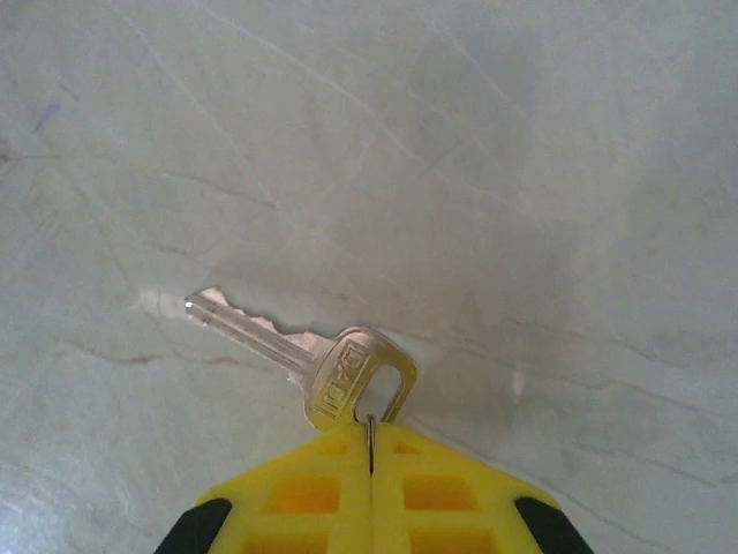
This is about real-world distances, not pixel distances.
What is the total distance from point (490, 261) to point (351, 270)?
0.092 feet

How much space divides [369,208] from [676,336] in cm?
6.5

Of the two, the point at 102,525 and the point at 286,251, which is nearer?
the point at 286,251

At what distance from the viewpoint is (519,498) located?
0.206 ft

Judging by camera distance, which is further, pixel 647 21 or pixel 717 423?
pixel 717 423

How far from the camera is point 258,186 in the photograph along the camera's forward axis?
9.1 cm

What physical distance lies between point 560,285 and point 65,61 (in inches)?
4.22

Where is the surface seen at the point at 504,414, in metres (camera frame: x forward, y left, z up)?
(0.100, -0.031, -0.030)

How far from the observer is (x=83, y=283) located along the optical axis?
4.19 inches

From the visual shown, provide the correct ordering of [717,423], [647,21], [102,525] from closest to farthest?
[647,21]
[717,423]
[102,525]

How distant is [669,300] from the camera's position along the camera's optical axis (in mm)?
86

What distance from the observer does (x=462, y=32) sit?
0.249ft

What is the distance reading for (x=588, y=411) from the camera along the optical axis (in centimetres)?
9.6

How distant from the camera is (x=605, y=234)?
0.083 metres

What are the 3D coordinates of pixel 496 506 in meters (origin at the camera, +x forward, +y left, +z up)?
(0.061, -0.018, -0.031)

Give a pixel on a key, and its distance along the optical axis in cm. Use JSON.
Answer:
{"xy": [336, 376], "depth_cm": 10.3}

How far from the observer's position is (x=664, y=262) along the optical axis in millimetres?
83

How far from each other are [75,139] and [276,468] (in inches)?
3.09
